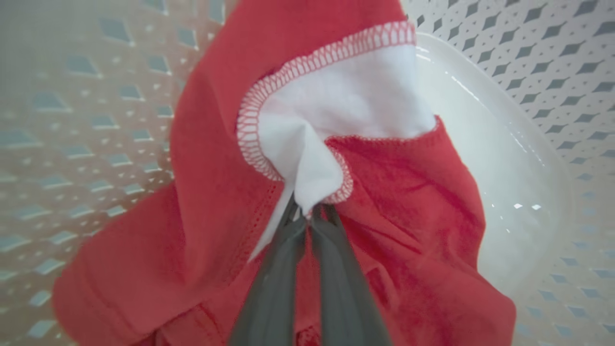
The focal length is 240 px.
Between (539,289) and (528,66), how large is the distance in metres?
0.13

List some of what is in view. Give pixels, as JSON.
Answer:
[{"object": "red garment", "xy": [202, 144]}, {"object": "white panel", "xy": [345, 110]}]

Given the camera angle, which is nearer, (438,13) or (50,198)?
(50,198)

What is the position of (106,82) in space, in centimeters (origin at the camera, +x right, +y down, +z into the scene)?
(-5.9, -3.0, 6.5)

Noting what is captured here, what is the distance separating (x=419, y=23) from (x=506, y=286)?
0.18 metres

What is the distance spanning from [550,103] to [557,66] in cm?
2.2

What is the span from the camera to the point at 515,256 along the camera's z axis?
0.15m

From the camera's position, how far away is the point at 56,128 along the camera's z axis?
0.06 m

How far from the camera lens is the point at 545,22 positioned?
4.24 inches

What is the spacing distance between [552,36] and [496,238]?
0.12 metres

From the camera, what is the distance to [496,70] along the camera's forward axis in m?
0.14

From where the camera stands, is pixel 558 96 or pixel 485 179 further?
pixel 485 179

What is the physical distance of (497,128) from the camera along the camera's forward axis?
156mm

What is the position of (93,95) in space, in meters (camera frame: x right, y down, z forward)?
(-0.063, -0.026, 0.065)

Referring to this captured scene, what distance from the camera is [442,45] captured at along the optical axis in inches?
5.89

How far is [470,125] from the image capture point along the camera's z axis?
0.530 ft

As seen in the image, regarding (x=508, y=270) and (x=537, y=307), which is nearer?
(x=537, y=307)

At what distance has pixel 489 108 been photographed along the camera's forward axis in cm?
15.6
